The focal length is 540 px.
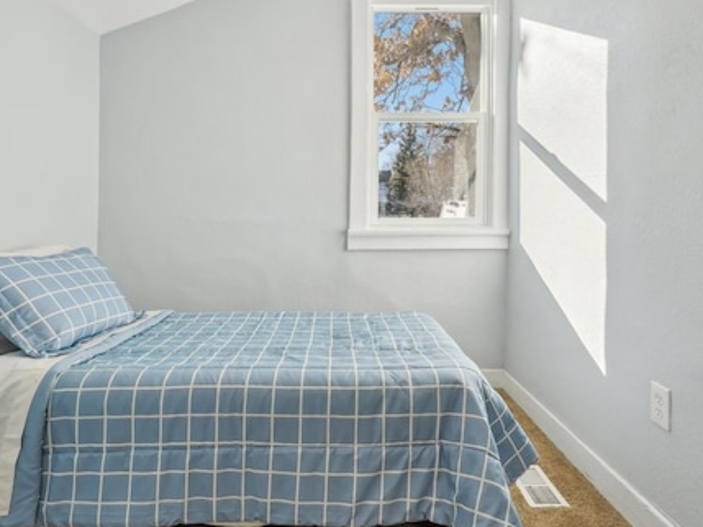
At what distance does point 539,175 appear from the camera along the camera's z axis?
2.52 meters

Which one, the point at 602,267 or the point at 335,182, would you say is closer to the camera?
the point at 602,267

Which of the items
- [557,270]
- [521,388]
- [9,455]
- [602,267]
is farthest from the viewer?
[521,388]

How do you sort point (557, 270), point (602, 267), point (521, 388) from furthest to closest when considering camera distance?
point (521, 388) > point (557, 270) > point (602, 267)

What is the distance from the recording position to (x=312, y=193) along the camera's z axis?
3.00 m

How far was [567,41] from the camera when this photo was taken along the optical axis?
220cm

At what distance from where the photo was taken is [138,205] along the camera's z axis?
9.79ft

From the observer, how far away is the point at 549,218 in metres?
2.41

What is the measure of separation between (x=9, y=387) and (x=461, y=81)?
2630mm

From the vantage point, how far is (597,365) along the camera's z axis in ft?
6.48

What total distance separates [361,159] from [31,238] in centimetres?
164

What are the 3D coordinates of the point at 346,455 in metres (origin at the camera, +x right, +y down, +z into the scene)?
(-0.01, 0.52, 1.49)

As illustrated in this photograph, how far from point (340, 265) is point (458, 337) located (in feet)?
2.59

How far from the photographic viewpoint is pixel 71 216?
270 cm

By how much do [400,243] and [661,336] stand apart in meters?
1.59

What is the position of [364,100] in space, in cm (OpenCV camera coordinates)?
(7, -91, 295)

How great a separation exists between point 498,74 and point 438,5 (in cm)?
53

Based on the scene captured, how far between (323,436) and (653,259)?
1112mm

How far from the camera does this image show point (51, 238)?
2521mm

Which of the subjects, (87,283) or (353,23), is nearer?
(87,283)

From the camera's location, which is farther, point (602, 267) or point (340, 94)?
point (340, 94)

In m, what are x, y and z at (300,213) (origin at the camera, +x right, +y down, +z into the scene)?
(-0.28, -0.28, 3.01)

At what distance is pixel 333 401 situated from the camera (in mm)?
1497
